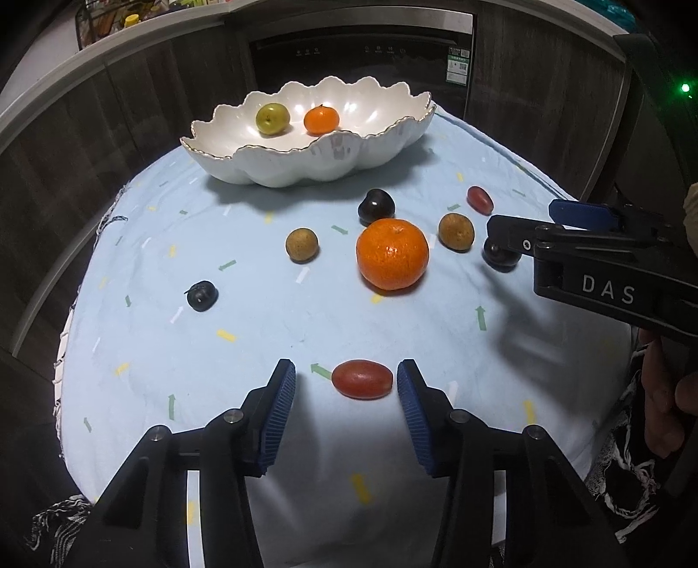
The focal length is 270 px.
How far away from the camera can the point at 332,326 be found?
0.498ft

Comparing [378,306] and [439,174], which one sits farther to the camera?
[439,174]

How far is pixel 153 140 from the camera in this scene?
439 mm

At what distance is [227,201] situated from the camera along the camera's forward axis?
0.782 feet

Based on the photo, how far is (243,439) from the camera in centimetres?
6.7

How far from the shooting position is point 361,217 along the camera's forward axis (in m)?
0.20

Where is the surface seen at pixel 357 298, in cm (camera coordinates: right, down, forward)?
(0.7, 0.0, 16.2)

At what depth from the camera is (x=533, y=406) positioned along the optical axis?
0.364 feet

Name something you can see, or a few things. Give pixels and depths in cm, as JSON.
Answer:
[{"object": "soft cloth", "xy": [271, 323], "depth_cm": 15.6}, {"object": "big orange round fruit", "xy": [391, 254], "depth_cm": 14.2}]

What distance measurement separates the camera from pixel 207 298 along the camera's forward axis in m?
0.16

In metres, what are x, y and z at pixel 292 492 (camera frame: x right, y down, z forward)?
(-0.025, 0.091, 0.099)

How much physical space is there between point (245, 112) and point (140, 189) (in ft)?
0.64

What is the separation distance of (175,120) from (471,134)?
2.191 feet

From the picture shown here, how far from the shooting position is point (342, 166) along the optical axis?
19.5 centimetres

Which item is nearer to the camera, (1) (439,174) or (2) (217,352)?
(2) (217,352)

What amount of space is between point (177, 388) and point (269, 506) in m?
0.09

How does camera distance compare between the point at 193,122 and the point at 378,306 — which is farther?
the point at 193,122

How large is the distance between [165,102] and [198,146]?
451 millimetres
